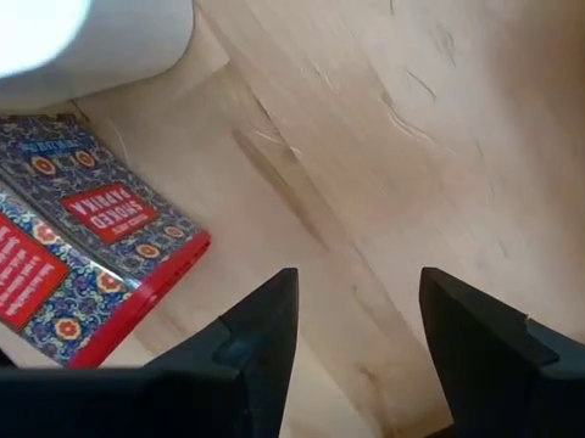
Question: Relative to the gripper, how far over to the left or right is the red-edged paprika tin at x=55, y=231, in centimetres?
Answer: Something like 9.1 centimetres to the left.

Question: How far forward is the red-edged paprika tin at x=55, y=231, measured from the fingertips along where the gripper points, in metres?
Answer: 0.011 metres from the fingertips.

